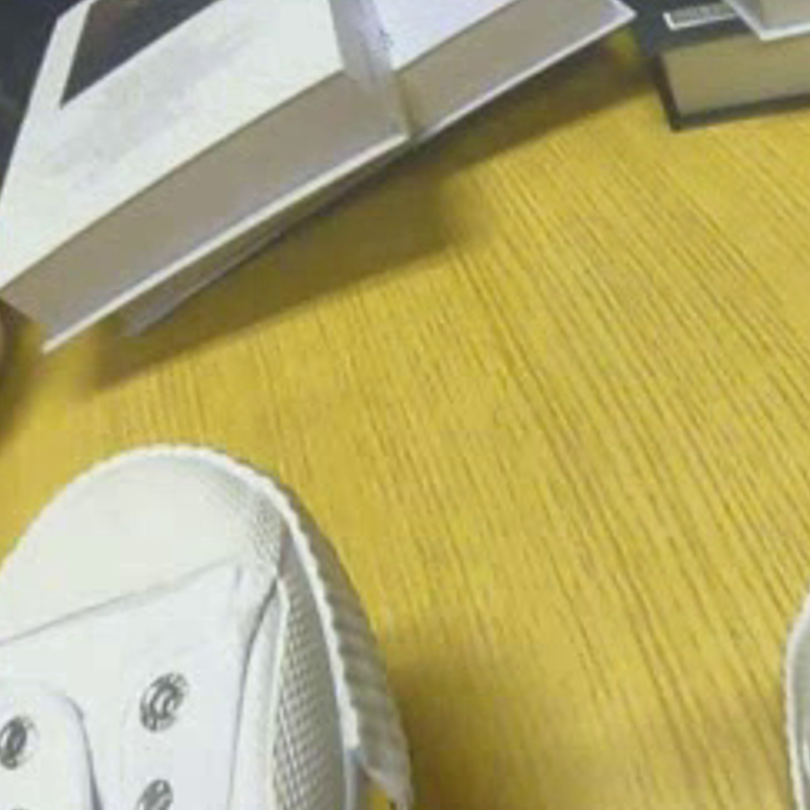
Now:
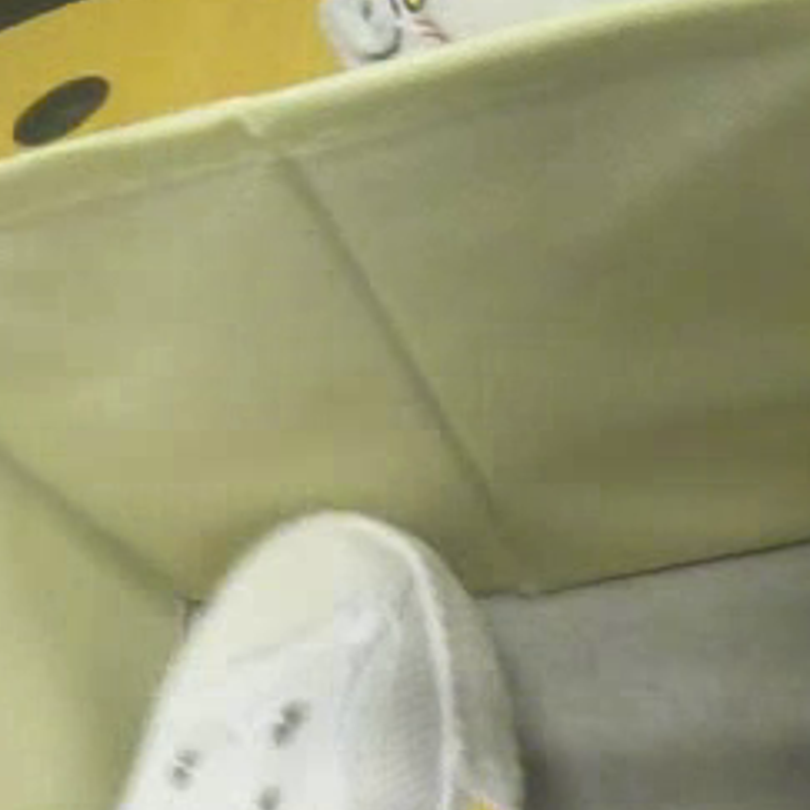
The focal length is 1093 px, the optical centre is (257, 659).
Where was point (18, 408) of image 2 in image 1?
out of view
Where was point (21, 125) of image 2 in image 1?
out of view
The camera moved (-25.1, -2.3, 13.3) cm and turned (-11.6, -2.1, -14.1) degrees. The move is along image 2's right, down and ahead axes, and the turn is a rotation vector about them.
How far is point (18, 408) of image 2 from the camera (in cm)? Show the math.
Match in image 1: out of view, so can't triangulate
Estimated depth ≈ 20.0 cm
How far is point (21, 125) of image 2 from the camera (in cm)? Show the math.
Match in image 1: out of view, so can't triangulate
Estimated depth ≈ 51.4 cm
